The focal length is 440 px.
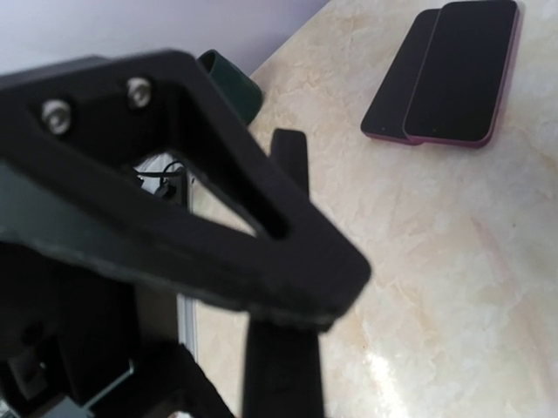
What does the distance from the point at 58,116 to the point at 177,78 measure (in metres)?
0.030

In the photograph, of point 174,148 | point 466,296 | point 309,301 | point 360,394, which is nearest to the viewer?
point 309,301

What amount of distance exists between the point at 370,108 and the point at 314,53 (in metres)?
0.178

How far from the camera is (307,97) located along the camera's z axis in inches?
19.93

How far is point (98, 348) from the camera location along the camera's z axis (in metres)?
0.142

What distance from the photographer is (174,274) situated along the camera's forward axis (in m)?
0.065

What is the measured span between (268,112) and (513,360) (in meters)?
0.412

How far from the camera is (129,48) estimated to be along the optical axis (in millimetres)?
630

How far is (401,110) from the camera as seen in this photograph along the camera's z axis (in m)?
0.368

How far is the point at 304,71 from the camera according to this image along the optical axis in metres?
0.536

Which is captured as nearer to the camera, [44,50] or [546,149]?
[546,149]

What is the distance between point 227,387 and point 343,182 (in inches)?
8.46

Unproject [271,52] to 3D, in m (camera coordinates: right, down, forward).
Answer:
(-0.005, -0.242, 0.665)

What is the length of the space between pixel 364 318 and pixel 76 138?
0.910ft

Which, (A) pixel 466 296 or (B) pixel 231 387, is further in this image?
(B) pixel 231 387

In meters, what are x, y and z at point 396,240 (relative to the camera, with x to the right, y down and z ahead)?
(0.092, 0.024, 0.330)

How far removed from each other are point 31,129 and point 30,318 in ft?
0.198

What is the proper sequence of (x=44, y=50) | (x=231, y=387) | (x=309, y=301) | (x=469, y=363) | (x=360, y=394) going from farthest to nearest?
1. (x=44, y=50)
2. (x=231, y=387)
3. (x=360, y=394)
4. (x=469, y=363)
5. (x=309, y=301)

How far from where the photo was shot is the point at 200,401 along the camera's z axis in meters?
0.155

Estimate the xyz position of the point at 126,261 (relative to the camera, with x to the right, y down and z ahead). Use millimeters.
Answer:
(-23, 8, 66)

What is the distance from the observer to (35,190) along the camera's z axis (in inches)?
2.53

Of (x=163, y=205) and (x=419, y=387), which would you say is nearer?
(x=163, y=205)

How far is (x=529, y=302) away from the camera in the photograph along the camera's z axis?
23.7cm
